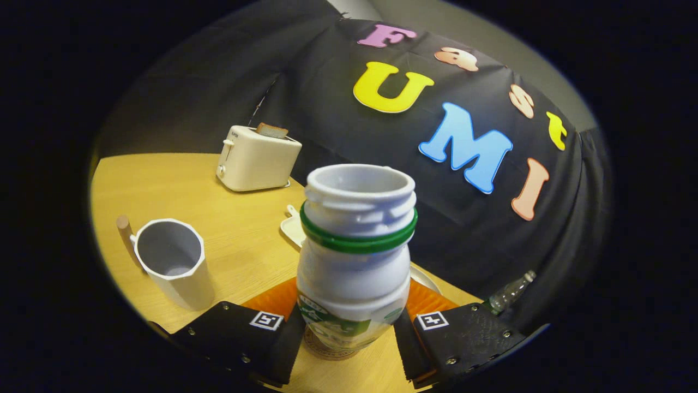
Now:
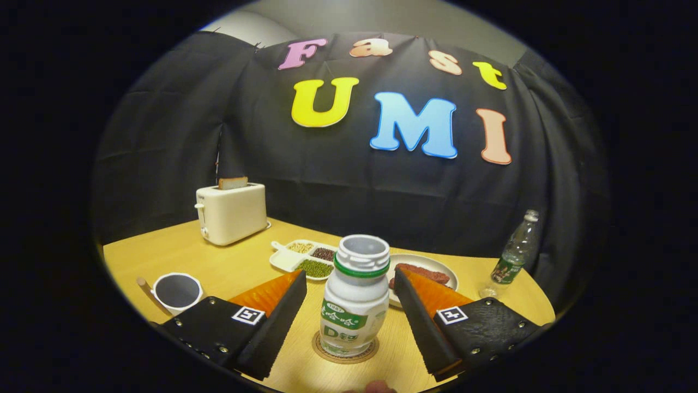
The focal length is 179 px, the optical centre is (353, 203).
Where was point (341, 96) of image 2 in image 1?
[410, 91]
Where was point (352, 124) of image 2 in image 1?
[410, 120]
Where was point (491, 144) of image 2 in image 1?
[524, 196]
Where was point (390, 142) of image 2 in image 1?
[438, 153]
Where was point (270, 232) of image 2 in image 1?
[286, 192]
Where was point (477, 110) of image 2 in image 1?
[529, 159]
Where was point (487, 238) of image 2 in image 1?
[477, 277]
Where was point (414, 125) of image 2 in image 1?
[468, 147]
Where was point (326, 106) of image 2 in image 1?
[391, 93]
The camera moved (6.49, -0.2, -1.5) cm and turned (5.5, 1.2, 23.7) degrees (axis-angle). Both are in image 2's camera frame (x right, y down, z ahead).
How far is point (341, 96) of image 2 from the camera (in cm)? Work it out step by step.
Match in image 1: (410, 91)
Lens distortion: too large to triangulate
Depth ≈ 64.9 cm
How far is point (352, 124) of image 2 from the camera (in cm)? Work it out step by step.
Match in image 1: (410, 120)
Lens distortion: too large to triangulate
Depth ≈ 65.6 cm
